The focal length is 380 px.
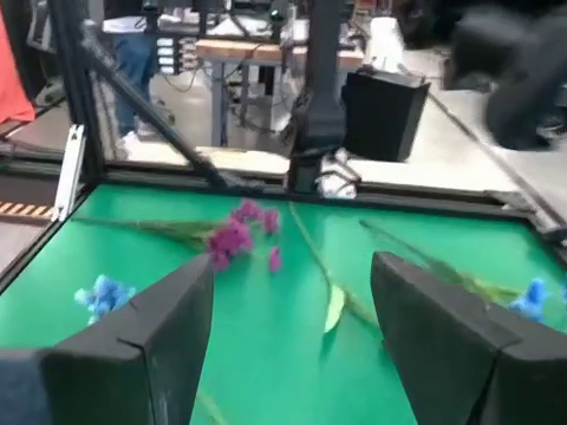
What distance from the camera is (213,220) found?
22.69 inches

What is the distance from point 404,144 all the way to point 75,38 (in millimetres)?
2288

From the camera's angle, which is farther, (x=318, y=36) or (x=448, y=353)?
(x=318, y=36)

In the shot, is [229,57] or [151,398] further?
[229,57]

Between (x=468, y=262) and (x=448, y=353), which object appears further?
(x=468, y=262)

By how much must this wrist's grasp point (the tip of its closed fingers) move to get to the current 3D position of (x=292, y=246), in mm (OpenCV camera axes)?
(10, 29, 433)

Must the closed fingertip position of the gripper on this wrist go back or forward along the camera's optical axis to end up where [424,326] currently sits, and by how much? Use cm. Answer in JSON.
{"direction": "back", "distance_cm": 2.9}

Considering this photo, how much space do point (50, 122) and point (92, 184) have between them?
280.1 centimetres

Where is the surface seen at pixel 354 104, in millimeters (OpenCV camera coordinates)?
(453, -697, 2504)

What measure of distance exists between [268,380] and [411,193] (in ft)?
1.398

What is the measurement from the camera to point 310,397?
1.184 ft

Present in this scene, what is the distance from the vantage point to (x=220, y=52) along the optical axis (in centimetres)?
171.5

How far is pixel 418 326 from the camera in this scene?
83mm

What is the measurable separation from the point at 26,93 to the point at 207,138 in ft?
5.641

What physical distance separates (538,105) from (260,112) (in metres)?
2.828

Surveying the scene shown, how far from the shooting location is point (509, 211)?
642 millimetres

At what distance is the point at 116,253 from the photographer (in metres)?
0.497

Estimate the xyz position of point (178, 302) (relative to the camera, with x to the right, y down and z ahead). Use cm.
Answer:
(-2.0, 1.7, 7.3)

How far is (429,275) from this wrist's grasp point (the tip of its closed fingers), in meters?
0.038

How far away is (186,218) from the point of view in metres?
0.574

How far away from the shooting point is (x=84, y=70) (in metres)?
0.538

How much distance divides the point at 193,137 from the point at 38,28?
5.583 ft

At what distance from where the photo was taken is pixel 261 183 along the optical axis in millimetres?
650

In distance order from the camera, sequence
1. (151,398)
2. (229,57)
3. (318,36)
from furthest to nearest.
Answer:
(229,57) > (318,36) > (151,398)

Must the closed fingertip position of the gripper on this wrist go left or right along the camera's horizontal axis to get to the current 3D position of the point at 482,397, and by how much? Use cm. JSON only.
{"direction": "right", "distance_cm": 3.1}

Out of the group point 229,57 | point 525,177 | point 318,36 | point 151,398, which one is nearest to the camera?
point 151,398

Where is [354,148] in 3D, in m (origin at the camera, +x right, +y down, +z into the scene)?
(0.475, -0.436, 2.635)
